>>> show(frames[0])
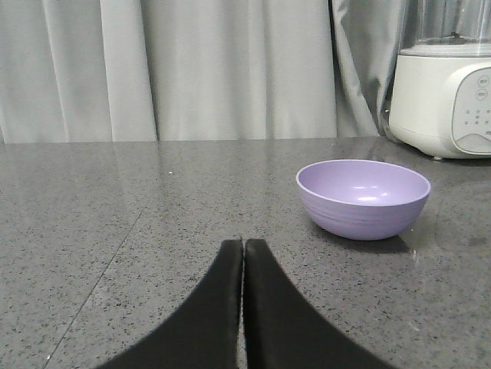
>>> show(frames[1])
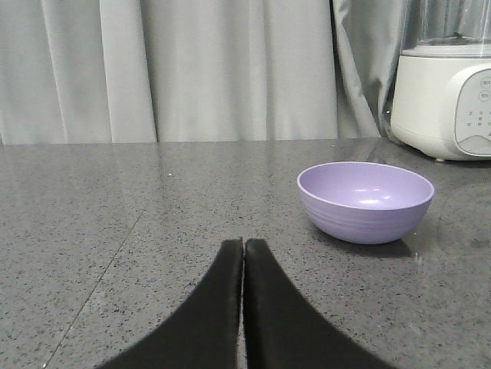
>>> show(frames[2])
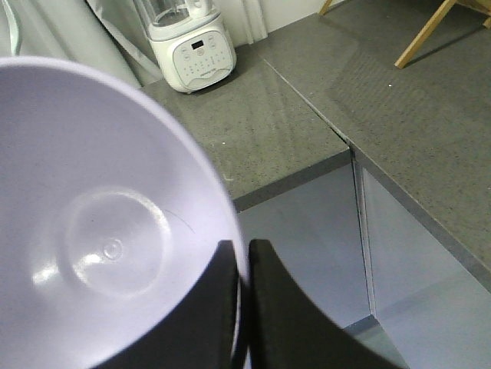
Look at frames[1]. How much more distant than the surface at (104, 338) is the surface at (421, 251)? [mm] 99
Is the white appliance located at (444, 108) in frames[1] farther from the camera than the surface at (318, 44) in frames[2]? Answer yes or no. no
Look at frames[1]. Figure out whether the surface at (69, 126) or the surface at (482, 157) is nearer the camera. surface at (482, 157)
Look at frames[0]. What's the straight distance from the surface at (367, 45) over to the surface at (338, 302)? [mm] 617
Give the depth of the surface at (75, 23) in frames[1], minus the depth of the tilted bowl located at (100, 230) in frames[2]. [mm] 561
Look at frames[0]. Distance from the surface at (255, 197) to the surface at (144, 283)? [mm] 213
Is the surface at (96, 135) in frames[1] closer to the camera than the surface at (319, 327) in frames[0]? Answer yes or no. no
